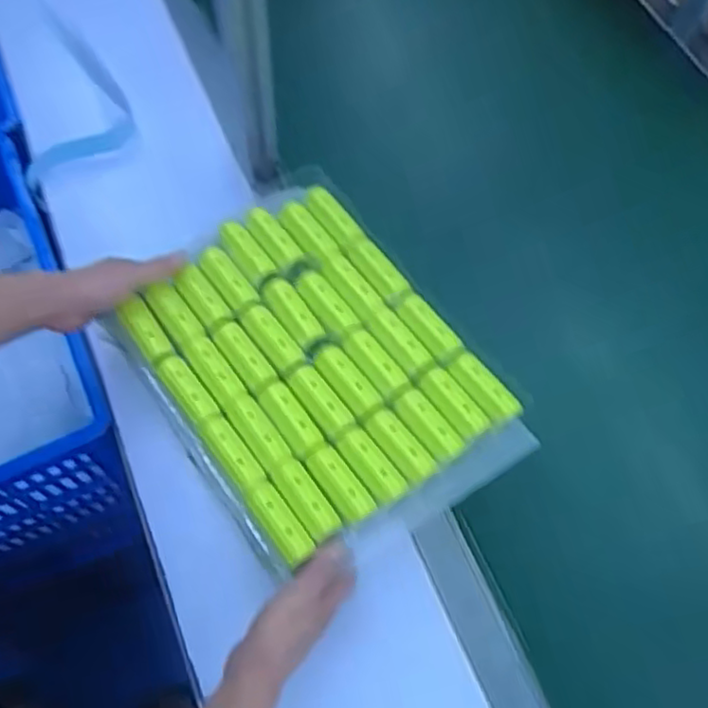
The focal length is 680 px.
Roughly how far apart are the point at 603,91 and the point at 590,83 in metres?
0.039

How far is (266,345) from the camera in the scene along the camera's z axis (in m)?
0.656

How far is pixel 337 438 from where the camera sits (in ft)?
2.029

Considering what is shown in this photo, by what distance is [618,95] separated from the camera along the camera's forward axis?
1369 mm

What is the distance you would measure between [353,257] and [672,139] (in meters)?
0.783

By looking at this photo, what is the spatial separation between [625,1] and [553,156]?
0.975 feet

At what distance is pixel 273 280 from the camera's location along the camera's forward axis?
0.690m

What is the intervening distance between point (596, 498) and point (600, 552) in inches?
3.19

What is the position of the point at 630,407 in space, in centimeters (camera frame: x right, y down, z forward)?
(42.5, 8.5, 107.5)

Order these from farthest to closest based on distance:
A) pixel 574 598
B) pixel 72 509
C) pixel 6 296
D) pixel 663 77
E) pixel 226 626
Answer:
pixel 663 77 → pixel 574 598 → pixel 72 509 → pixel 226 626 → pixel 6 296

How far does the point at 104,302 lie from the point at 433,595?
43.5cm

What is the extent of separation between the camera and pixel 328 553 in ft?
1.883

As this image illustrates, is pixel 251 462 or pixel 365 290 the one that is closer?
pixel 251 462

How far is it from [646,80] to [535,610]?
38.53 inches

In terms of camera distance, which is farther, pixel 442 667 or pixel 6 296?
pixel 442 667

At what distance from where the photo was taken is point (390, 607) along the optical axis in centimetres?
70.2

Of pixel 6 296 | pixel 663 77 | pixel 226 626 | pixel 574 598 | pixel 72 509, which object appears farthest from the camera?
pixel 663 77

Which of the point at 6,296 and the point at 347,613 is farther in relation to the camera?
the point at 347,613

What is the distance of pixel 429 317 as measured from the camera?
0.679 meters

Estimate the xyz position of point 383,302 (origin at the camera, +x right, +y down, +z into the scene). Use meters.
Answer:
(0.027, -0.049, 0.681)

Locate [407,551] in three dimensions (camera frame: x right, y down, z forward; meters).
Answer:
(0.053, 0.202, 0.691)

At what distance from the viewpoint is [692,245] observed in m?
1.104

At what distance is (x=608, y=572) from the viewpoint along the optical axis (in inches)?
40.08
